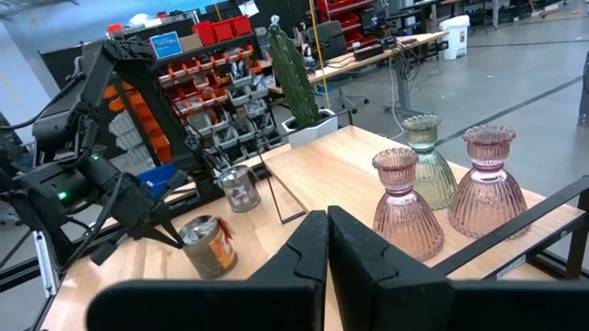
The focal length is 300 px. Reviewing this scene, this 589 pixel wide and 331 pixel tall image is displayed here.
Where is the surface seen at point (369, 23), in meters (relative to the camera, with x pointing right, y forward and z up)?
(0.882, 3.612, 1.756)

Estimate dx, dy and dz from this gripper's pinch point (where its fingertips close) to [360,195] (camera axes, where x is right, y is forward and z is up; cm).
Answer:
(7.2, 27.9, -1.7)

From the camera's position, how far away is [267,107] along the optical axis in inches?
99.23

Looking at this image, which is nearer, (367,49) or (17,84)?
(367,49)

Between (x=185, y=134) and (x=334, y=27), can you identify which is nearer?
(x=185, y=134)

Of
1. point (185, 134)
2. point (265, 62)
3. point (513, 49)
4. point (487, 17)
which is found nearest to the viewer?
point (185, 134)

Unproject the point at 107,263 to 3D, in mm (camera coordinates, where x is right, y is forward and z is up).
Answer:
(-429, 671, -216)

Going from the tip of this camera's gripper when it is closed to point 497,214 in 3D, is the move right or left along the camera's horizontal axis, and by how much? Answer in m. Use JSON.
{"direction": "right", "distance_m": 0.169}

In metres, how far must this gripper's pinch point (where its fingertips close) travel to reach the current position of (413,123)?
0.25

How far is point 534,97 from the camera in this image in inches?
107.21

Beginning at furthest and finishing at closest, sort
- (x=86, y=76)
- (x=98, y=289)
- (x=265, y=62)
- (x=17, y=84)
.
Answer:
(x=17, y=84) → (x=265, y=62) → (x=98, y=289) → (x=86, y=76)

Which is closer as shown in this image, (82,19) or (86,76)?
(86,76)

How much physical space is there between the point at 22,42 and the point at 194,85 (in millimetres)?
3297

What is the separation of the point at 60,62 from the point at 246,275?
14.048ft

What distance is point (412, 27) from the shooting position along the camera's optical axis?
161.92 inches

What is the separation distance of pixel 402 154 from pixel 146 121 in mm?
2727

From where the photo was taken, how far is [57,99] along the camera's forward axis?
46.2cm

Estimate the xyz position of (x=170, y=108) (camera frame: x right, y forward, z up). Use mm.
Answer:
(-288, 682, 135)

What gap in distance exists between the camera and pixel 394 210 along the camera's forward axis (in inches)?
10.91

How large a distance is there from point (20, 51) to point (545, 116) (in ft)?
19.22

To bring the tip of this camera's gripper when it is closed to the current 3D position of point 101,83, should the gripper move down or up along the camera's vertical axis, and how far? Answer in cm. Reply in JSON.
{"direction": "up", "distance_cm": 16.2}

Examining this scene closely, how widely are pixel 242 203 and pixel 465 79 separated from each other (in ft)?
12.49

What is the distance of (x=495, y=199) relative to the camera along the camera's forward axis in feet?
0.88

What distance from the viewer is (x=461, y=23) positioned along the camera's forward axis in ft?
13.76

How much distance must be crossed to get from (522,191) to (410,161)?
12.8 centimetres

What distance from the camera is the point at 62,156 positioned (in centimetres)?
42.0

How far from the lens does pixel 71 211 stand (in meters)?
0.40
